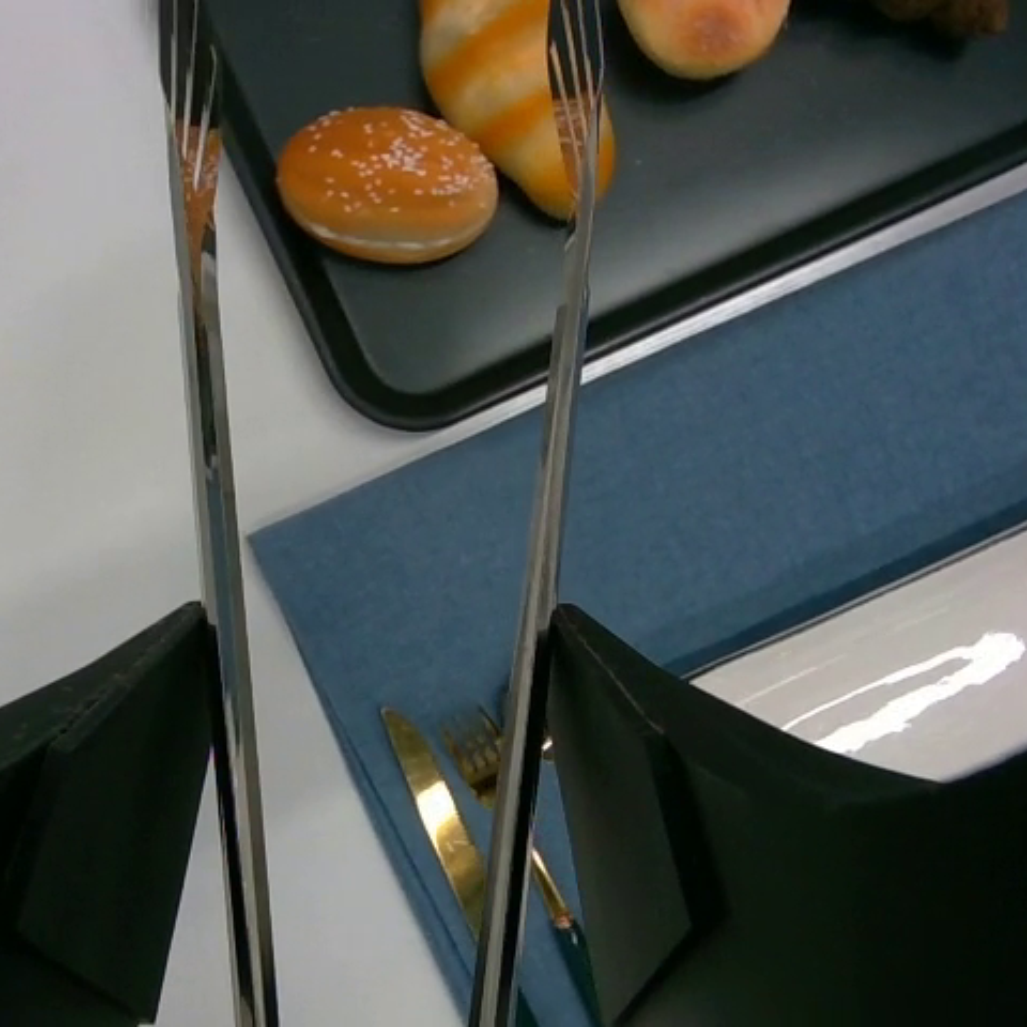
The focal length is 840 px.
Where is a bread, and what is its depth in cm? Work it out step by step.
Pixel: (379, 182)
Edge pixels: (279, 173), (496, 197)
Size in pixels = sqrt((496 - 279)^2 + (197 - 173)^2) = 218 px
True size ≈ 8.2 cm
Depth = focal length * true size / size in pixels = 840 * 8.2 / 218 = 31.6 cm
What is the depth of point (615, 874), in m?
0.086
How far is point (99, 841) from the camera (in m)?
0.088
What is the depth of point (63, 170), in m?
0.347
